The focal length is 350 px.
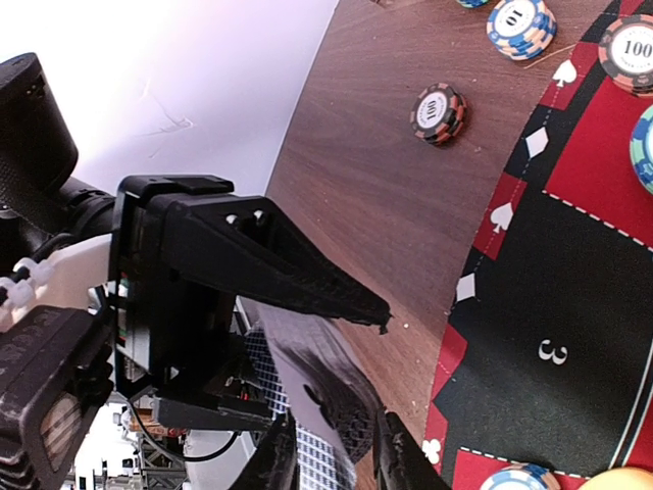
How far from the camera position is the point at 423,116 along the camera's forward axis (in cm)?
21.3

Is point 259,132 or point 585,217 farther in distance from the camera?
point 259,132

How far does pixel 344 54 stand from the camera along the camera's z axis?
0.355 metres

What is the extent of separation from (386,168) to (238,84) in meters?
0.318

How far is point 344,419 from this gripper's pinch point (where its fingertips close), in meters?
0.003

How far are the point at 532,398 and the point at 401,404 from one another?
8.9 cm

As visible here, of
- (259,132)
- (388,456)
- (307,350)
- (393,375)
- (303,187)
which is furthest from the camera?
(259,132)

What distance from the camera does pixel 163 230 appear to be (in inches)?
4.03

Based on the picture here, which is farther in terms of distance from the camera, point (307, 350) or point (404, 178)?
point (404, 178)

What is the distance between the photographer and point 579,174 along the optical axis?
0.126m

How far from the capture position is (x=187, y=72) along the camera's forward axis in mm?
424

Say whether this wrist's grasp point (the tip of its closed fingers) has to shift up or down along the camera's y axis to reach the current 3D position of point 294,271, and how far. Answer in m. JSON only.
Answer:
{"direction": "up", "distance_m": 0.045}

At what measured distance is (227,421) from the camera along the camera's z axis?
12.1cm

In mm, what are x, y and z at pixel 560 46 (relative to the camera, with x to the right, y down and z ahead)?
(123, -105, 137)

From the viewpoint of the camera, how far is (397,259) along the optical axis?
226 millimetres

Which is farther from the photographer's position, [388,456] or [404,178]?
[404,178]

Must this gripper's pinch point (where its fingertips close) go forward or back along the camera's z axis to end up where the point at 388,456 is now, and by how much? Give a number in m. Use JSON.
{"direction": "back", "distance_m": 0.020}

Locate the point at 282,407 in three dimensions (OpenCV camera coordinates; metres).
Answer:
(-0.019, 0.064, 0.122)

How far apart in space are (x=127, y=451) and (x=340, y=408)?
3.828 m

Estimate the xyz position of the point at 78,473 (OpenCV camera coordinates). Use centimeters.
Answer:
(-235.7, 214.6, 210.6)

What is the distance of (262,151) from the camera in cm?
51.6

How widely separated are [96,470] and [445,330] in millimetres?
3628

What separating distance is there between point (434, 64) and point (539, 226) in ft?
0.495

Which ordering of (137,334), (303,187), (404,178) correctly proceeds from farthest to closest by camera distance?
(303,187), (404,178), (137,334)

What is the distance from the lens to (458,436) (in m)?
0.153

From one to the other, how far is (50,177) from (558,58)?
257 mm

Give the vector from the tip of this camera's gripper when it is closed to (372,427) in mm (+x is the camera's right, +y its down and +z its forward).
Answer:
(11, 2, 4)
